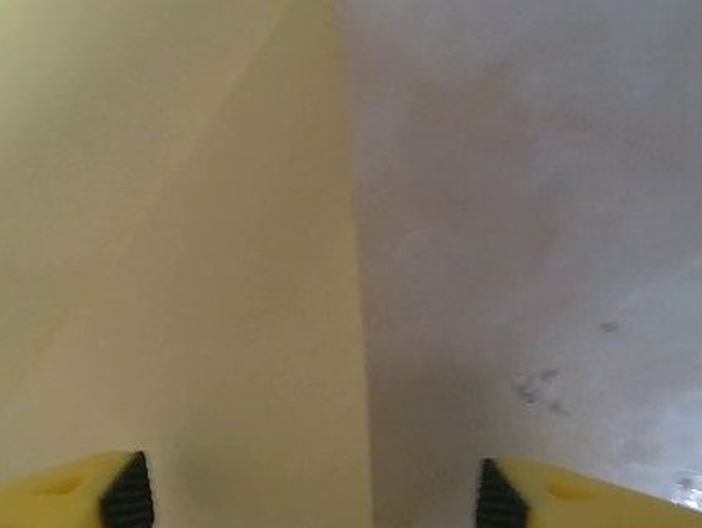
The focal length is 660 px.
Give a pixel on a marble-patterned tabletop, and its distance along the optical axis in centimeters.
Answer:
[623,91], 11.9 centimeters

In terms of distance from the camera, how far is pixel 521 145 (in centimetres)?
12.2

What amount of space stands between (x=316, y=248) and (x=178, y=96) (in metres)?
0.042

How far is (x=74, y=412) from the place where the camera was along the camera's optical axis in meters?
0.134

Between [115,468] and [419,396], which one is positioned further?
[419,396]

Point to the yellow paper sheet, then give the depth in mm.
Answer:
[37, 91], 136 mm

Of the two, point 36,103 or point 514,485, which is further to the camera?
point 36,103

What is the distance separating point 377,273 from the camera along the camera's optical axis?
0.126m

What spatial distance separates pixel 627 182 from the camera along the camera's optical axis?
11.8 centimetres

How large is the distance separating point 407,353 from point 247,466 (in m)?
0.038

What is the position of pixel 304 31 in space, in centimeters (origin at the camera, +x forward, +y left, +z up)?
(12.8, 0.9, 4.6)

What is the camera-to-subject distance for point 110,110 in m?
0.133

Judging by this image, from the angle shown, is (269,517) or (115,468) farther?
(269,517)

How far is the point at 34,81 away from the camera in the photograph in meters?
0.136

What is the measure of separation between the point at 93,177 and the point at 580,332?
9.9 centimetres

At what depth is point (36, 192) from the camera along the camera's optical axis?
5.35 inches

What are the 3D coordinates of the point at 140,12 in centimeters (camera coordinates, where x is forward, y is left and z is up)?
(13.2, 4.3, 5.2)

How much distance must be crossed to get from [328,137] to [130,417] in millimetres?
69

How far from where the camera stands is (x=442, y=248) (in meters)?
0.124
